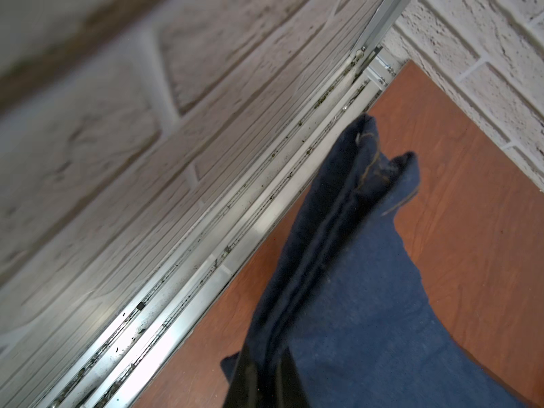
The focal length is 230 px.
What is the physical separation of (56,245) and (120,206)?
0.094 ft

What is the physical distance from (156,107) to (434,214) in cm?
41.3

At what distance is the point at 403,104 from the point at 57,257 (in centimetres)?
46.7

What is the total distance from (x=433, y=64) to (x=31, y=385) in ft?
2.125

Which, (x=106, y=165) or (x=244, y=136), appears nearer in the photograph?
(x=106, y=165)

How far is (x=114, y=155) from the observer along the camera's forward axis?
8.1 centimetres

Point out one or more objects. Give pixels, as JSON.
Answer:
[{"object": "denim", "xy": [351, 300]}]

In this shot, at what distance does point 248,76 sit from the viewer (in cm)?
13.1

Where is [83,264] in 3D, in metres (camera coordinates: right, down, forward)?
(-0.101, 0.030, 0.118)

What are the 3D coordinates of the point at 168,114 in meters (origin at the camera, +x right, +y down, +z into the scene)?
(-0.042, -0.033, 0.092)

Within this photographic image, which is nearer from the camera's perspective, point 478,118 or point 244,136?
point 244,136

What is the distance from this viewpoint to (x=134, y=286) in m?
0.267

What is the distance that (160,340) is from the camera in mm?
267

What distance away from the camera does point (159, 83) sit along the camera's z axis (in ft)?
0.250

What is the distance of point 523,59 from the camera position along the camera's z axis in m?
0.338

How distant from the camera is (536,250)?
0.398 m

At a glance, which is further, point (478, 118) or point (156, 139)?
point (478, 118)

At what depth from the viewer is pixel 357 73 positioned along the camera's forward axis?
0.431 metres
